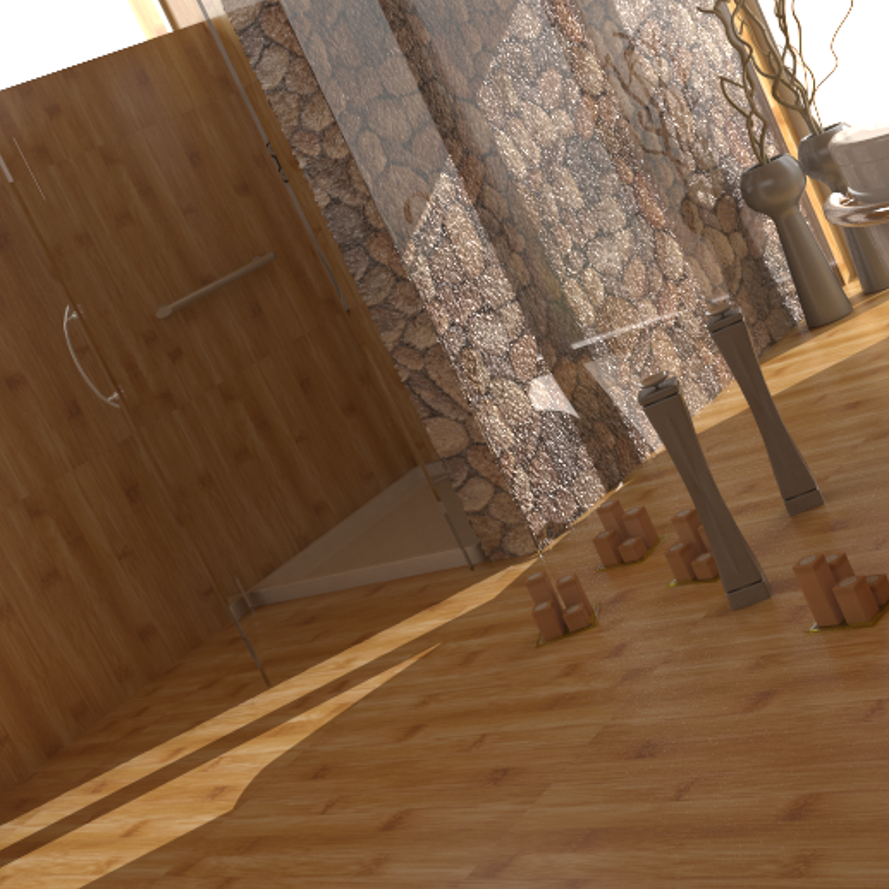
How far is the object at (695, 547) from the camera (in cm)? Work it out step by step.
Endpoints: (678, 512), (705, 581)
Real size ≈ 15.5 cm
Apparent size = √((705 - 678)² + (581 - 512)²) = 74 px
Focal length ≈ 1520 px
Depth = focal length · real size / apparent size = 1520 · 15.5 / 74 = 318.4 cm
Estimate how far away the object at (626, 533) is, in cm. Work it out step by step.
Endpoints: (609, 499), (609, 568)
Real size ≈ 16.1 cm
Apparent size = 568 - 499 = 69 px
Depth = focal length · real size / apparent size = 1520 · 16.1 / 69 = 354.7 cm
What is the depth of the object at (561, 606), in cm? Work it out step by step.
Endpoints: (539, 568), (555, 640)
Real size ≈ 15.8 cm
Apparent size = √((555 - 539)² + (640 - 568)²) = 74 px
Depth = focal length · real size / apparent size = 1520 · 15.8 / 74 = 324.5 cm
